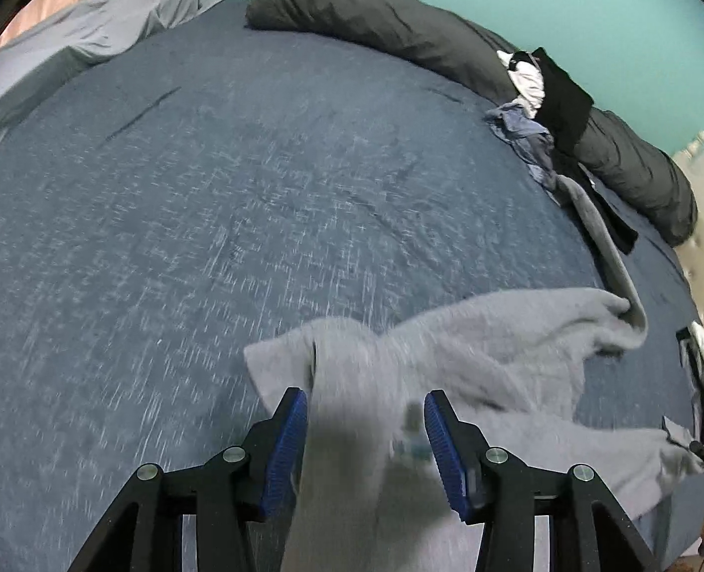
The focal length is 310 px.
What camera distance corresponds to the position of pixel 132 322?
0.184 meters

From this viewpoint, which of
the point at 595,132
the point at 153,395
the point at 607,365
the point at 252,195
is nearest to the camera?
the point at 153,395

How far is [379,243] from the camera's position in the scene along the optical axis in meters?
0.288

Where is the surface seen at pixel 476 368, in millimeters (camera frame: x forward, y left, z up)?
(199, -88, -58)

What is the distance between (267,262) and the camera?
0.244 metres

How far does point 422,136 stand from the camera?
0.427 m

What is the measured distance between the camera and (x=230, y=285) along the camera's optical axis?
8.84 inches

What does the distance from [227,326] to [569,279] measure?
1.464 feet

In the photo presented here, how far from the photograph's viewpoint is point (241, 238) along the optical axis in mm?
249

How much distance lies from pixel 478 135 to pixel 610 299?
0.383m

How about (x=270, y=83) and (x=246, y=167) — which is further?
(x=270, y=83)

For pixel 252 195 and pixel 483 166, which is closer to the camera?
pixel 252 195

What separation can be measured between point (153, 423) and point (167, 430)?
0.011m

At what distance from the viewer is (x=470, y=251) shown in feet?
1.060

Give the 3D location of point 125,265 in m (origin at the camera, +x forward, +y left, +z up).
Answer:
(0.202, 0.188, 0.021)

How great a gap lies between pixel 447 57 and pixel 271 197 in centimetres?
65.6

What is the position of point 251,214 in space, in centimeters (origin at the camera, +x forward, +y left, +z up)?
(26.4, 9.2, 6.6)

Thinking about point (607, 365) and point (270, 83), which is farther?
point (270, 83)

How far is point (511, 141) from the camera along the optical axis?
1.770 feet

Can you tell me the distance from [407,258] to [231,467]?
25.1 cm

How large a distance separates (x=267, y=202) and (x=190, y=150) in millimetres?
127

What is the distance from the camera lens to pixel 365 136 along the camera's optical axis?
1.253 ft

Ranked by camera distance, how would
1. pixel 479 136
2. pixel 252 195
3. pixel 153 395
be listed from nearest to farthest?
1. pixel 153 395
2. pixel 252 195
3. pixel 479 136
